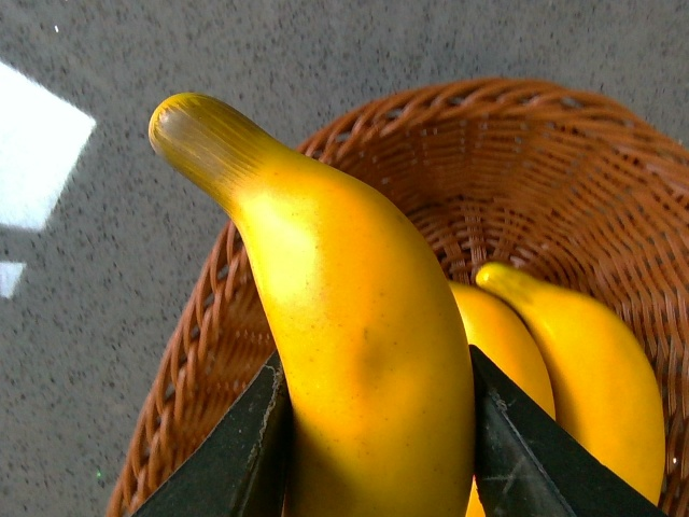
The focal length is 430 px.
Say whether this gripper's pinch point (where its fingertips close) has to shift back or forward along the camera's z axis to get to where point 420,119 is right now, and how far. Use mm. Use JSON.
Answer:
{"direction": "forward", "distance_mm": 66}

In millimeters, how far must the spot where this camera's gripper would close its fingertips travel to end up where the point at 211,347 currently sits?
95

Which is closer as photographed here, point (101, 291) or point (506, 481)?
point (506, 481)

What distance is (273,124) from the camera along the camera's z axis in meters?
0.237

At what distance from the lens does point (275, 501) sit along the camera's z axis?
0.081 m

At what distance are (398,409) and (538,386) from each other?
0.419 ft

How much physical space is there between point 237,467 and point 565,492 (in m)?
0.048

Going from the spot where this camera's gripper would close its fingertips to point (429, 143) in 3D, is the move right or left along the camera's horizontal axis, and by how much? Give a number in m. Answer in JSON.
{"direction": "right", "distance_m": 0.028}

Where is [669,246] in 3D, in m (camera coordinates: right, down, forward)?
(0.139, -0.007, 0.182)

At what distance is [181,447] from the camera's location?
172 millimetres

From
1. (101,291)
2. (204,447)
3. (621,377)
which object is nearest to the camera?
(204,447)

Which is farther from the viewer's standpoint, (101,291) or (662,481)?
(101,291)

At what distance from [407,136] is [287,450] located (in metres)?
0.132

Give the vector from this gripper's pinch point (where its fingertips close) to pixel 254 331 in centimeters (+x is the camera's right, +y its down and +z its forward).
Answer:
(-4.8, 0.8, 9.2)

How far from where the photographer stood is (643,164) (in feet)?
0.551

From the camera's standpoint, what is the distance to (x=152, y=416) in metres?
0.165

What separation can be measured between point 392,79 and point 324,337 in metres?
0.198

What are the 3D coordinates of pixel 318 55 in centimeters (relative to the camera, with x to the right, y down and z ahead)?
(-1.5, -11.6, 23.8)

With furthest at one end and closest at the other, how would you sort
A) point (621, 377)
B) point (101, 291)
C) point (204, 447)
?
point (101, 291) → point (621, 377) → point (204, 447)

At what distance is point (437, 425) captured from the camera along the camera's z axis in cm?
7.6

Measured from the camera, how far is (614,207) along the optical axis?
18.7 cm

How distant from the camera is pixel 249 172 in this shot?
0.281 feet

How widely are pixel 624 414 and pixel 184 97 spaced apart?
19.2 cm

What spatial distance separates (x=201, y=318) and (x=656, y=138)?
19.0 cm

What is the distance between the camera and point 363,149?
0.171m

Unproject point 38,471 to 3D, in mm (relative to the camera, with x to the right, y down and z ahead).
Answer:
(-165, 112, 228)

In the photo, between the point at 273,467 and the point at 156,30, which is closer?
the point at 273,467
